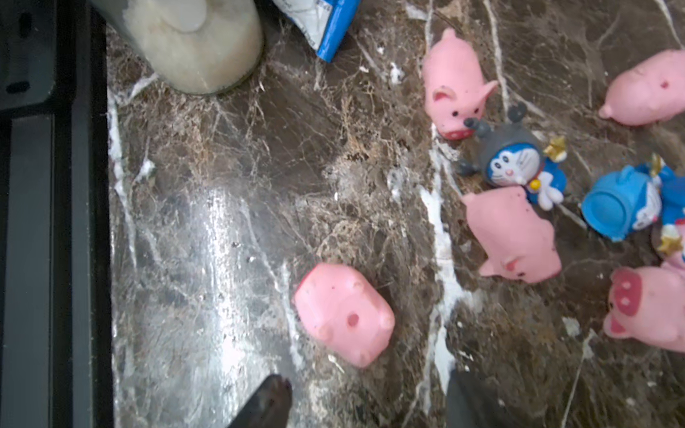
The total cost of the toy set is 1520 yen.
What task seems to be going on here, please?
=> Picking up small toys
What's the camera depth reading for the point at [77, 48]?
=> 192 millimeters
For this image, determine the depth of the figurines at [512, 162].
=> 146 millimeters
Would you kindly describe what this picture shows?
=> Several pink toy pigs and some blue cartoon figurines lie on a dark, marble-patterned surface, with a clear container and part of a blue and white packet near the top edge.
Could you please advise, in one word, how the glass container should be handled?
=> Carefully
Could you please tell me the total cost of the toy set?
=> 1520 yen
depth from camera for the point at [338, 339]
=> 134 millimeters
